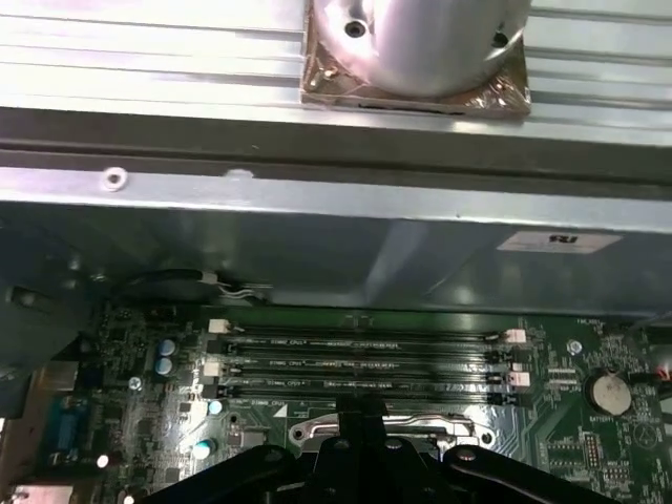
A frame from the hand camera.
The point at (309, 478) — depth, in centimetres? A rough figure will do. 9 centimetres
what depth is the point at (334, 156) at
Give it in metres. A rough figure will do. 0.08 metres
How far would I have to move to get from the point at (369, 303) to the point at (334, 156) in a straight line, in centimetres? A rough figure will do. 14 centimetres
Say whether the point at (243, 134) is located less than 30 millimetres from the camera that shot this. no
